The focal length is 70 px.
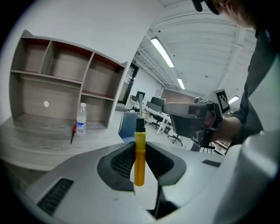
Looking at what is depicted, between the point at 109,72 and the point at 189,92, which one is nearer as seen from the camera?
the point at 109,72

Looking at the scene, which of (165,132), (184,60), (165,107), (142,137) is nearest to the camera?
(142,137)

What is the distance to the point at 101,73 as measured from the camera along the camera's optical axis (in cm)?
44.7

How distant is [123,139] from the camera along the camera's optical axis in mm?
885

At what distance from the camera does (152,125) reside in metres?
3.005

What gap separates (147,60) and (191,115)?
3.154 metres

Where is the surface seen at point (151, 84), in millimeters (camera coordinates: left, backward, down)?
(-755, -4277, -1807)

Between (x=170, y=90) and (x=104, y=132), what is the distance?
5458mm

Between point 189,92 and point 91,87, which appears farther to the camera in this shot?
point 189,92

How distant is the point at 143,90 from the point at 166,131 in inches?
106.98

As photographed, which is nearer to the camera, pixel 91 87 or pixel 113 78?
pixel 91 87

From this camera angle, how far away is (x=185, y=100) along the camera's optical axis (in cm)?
406.7

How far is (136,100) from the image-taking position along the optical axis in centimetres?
325.7

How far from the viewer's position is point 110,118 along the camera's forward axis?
539mm

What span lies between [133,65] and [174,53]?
213.0 cm

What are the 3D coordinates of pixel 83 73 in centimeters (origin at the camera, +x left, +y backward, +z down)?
(41.5, -35.3, -27.8)

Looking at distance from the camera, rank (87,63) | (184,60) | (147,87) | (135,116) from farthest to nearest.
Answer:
(147,87)
(184,60)
(135,116)
(87,63)

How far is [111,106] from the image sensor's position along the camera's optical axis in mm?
519

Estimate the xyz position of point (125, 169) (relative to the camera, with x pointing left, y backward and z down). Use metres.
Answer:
(0.020, -0.070, 0.077)

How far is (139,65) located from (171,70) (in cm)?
167.3

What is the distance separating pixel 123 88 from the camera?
3256mm

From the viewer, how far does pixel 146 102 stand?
9.805 feet

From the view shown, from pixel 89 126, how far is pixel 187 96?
5.292m
